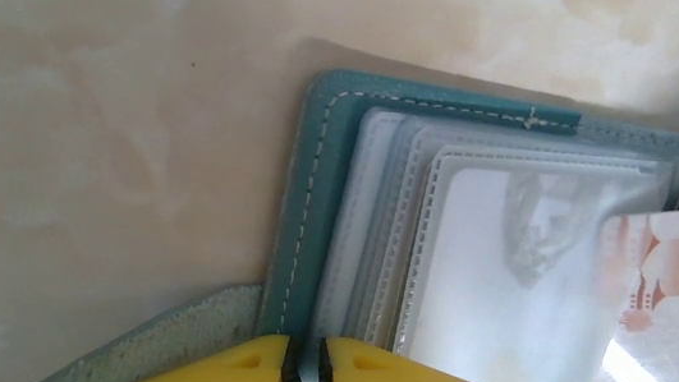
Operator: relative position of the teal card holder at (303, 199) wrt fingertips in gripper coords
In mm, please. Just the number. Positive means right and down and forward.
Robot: -1, -31, +5
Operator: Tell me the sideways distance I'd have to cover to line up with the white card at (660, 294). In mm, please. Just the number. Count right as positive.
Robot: +71
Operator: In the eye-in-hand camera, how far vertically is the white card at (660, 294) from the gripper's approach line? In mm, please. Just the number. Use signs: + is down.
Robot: -6
